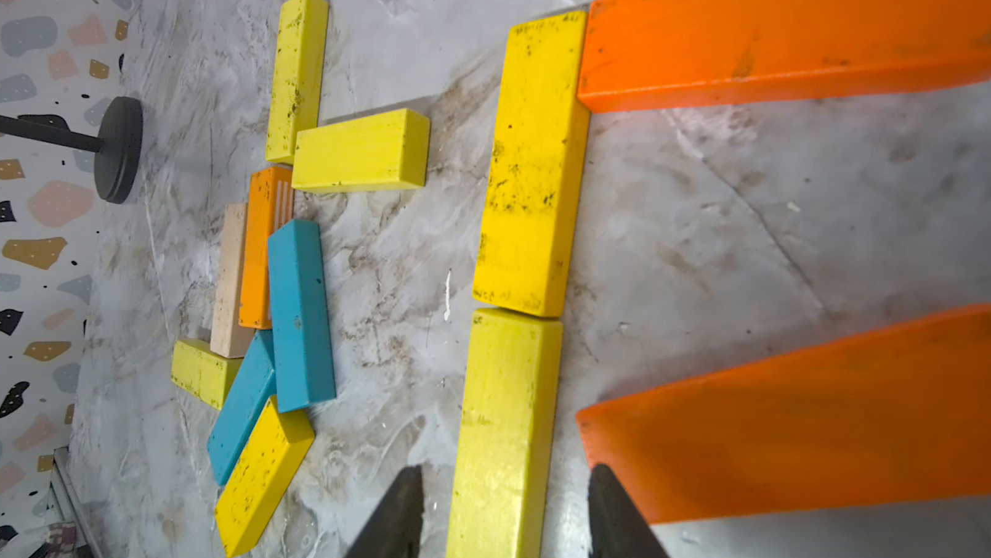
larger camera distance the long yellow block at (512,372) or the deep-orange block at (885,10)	the long yellow block
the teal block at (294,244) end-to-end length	3 in
